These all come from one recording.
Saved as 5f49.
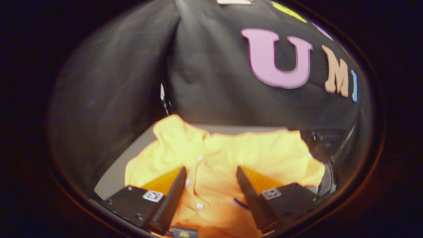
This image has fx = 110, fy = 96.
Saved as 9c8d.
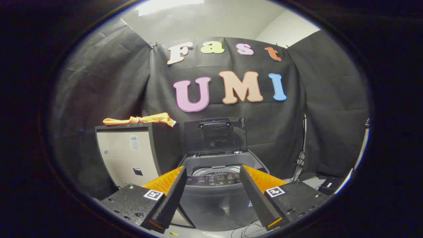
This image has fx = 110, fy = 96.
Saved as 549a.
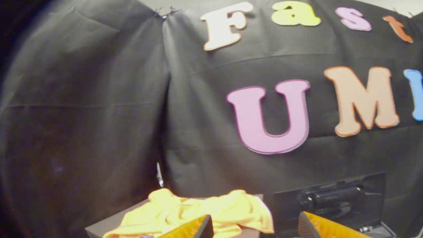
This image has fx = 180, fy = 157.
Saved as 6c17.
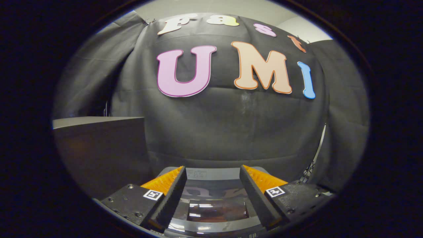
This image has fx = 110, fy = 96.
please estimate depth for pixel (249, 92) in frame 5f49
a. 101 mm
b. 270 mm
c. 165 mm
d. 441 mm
d
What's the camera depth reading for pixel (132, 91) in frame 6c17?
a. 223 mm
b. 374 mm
b
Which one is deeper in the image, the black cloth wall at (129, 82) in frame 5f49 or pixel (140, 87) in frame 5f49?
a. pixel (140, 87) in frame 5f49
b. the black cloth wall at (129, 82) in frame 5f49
a
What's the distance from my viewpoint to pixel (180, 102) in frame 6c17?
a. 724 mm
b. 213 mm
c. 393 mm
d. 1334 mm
c
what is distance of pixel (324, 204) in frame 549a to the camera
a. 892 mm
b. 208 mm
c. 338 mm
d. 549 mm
c
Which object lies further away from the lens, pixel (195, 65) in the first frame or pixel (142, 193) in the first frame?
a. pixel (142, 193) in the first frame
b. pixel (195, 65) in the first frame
b
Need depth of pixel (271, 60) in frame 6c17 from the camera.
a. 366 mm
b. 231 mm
a
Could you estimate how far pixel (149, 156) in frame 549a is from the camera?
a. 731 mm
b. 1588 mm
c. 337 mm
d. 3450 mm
a
